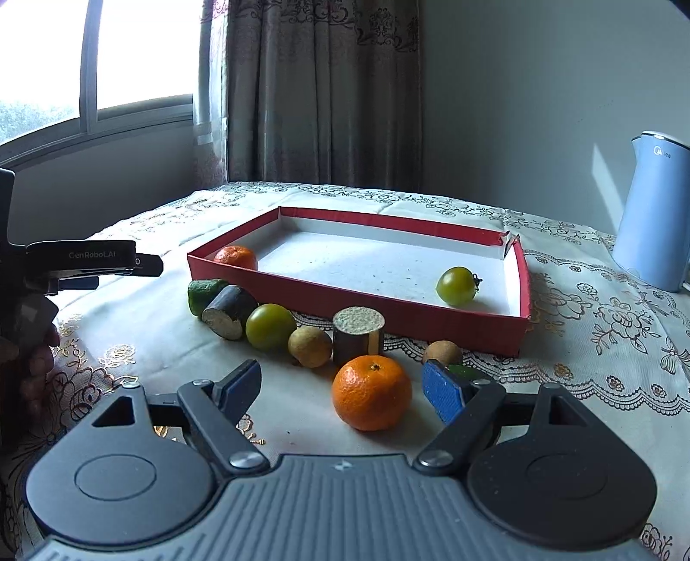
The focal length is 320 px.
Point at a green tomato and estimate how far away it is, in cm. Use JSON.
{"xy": [456, 286], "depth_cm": 26.5}
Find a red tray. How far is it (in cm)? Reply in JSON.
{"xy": [358, 298], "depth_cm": 23.4}
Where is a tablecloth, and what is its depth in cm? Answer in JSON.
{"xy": [604, 345], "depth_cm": 21.7}
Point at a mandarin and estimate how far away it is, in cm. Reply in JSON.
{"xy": [372, 392], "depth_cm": 15.2}
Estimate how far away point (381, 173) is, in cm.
125.3
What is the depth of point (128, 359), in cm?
19.7
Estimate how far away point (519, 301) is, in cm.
24.6
